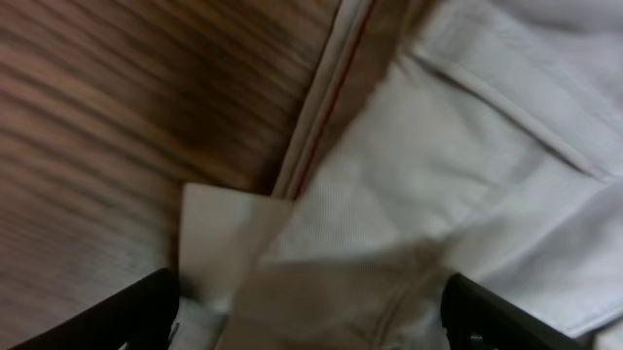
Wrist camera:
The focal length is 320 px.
(1) Camera view: the cloth at (465, 185) left or right of the gripper? Tell me briefly.
Solution: Hmm, right.
